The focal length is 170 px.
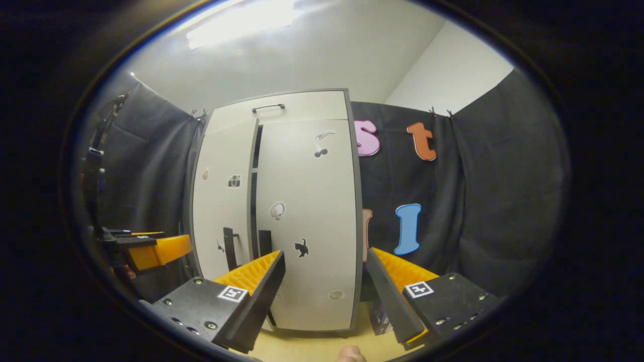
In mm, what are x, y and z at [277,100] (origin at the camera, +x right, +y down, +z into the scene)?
(-156, -333, 475)

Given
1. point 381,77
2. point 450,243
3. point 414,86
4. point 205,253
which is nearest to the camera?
point 205,253

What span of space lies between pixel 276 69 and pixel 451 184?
1920 millimetres

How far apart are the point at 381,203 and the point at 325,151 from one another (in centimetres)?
47.8

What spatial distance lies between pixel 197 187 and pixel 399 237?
90.7 cm

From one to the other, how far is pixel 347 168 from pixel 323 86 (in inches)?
68.83

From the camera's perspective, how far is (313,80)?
4.874 ft

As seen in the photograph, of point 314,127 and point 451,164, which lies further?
point 451,164

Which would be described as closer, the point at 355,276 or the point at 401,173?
the point at 355,276

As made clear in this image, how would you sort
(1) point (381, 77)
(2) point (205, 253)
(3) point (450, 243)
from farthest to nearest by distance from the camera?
1. (1) point (381, 77)
2. (3) point (450, 243)
3. (2) point (205, 253)

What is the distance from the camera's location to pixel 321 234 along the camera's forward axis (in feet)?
1.303

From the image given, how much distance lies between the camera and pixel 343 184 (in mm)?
417

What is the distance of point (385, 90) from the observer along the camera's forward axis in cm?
163.2

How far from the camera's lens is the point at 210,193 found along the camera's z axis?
0.372m

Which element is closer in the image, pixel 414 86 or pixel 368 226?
pixel 368 226

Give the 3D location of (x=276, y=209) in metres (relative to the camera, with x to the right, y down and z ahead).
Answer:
(-0.121, 0.073, 0.408)

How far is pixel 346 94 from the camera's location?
1.613ft

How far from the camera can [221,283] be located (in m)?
0.070

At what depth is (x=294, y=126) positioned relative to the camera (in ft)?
1.473

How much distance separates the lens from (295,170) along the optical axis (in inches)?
16.73

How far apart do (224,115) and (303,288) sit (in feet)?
2.295

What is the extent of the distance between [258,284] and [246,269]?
0.024 metres

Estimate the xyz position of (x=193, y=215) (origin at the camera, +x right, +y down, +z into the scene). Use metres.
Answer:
(-0.398, 0.108, 0.373)
